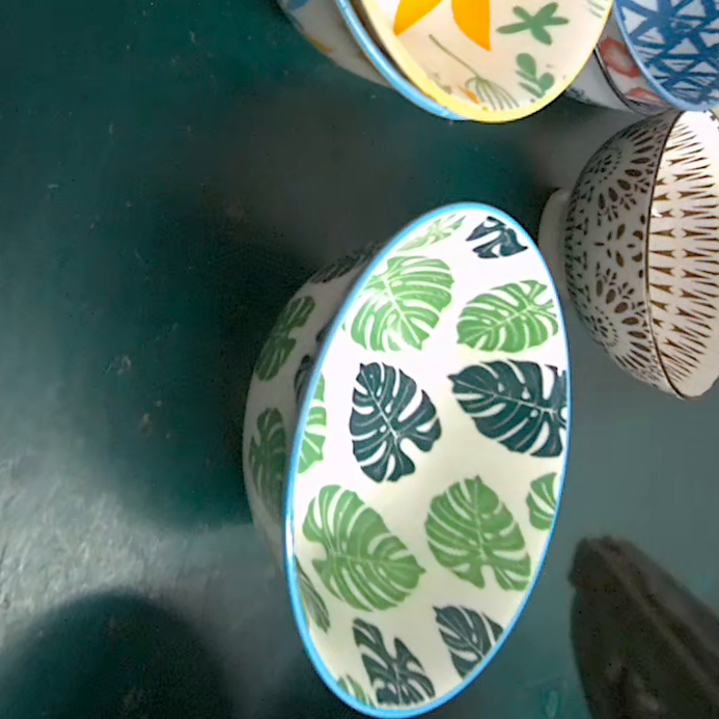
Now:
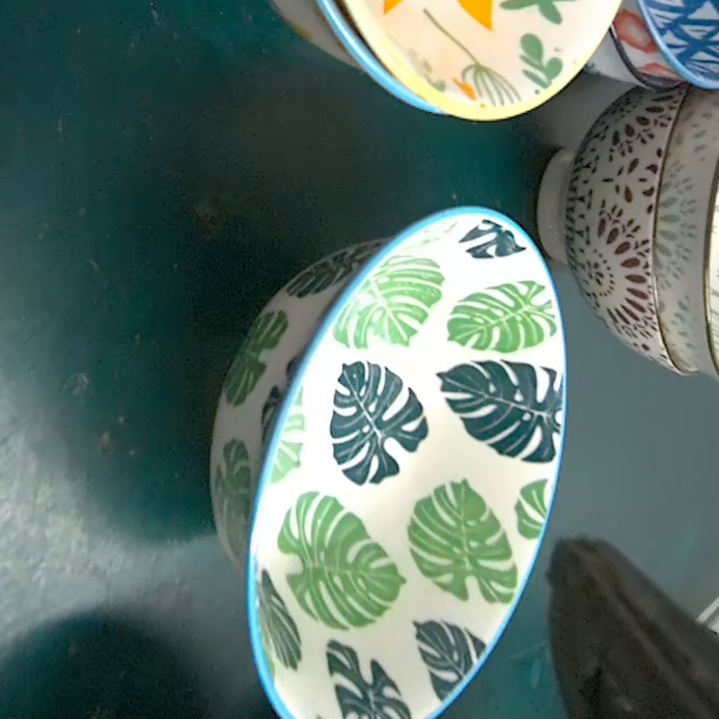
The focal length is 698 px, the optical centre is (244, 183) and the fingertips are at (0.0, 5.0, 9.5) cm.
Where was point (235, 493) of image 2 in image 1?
[270, 456]
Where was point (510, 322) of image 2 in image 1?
[516, 322]
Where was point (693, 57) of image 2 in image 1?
[675, 86]
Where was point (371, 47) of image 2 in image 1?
[388, 52]
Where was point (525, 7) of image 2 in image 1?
[519, 31]
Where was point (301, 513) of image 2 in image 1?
[324, 504]
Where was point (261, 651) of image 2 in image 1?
[300, 608]
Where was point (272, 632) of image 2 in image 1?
[306, 596]
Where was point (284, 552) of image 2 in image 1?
[309, 539]
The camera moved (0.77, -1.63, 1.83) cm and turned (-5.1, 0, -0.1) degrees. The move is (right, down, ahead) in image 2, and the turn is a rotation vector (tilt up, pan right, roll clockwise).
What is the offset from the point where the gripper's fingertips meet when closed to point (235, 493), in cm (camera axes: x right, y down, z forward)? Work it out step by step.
Match in image 1: (270, 456)
Lens distortion: small
Corrected for the turn = (270, 456) rotated by (5.1, 0, 0.1) degrees = (269, 387)
Disparity in y = 387 - 493 = -106 px
Pixels from centre = 387 - 183 = 204 px
Depth = (focal length × move down - pixels from centre × move ahead) / disparity = (698 × (-1.63) - 204 × 1.83) / (-106) = (-1137.74 - 373.32) / (-106) = -1511.06 / (-106) = 14.3 cm
Right of the camera ≈ -0.2 cm
Down from the camera ≈ 5.9 cm
From the fingertips = (right, down, depth) - fingertips = (-0.2, 5.9, 14.3) - (0.0, 5.0, 9.5) = (-0.2, 0.9, 4.8) cm
Would the fingertips close on that exact spot? no
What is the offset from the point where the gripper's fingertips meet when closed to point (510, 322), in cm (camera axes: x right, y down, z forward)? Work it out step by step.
Match in image 1: (516, 322)
Lens distortion: small
Corrected for the turn = (516, 322) rotated by (5.1, 0, 0.1) degrees = (512, 259)
Disparity in y = 259 - 322 = -63 px
Pixels from centre = 259 - 183 = 76 px
Depth = (focal length × move down - pixels from centre × move ahead) / disparity = (698 × (-1.63) - 76 × 1.83) / (-63) = (-1137.74 - 139.08) / (-63) = -1276.82 / (-63) = 20.3 cm
Right of the camera ≈ 7.8 cm
Down from the camera ≈ 3.8 cm
From the fingertips = (right, down, depth) - fingertips = (7.8, 3.8, 20.3) - (0.0, 5.0, 9.5) = (7.8, -1.2, 10.8) cm
Would the fingertips close on that exact spot? no
